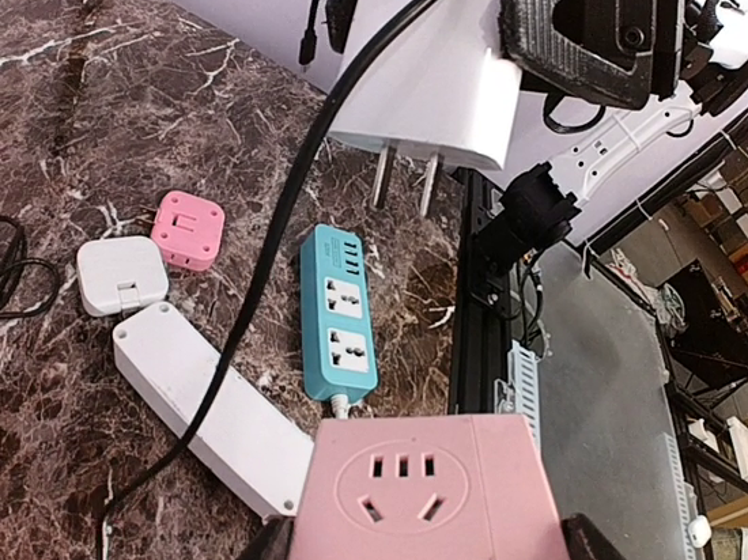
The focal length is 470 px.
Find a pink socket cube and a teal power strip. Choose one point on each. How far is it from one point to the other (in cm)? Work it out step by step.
Pink socket cube: pixel (188, 226), depth ≈ 33.7 cm
Teal power strip: pixel (340, 366), depth ≈ 34.0 cm
Difference in the image plane ≈ 16.5 cm
Depth difference = 34.0 − 33.7 = 0.3 cm
Total distance = √(difference in the image plane² + depth difference²) = √(16.5² + 0.3²) = 16.5 cm
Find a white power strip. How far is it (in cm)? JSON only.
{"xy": [255, 450], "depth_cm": 24.5}
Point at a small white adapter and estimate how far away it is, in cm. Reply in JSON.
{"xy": [123, 273], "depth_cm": 27.9}
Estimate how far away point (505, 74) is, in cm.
9.1
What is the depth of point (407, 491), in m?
0.10
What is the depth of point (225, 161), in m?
0.42
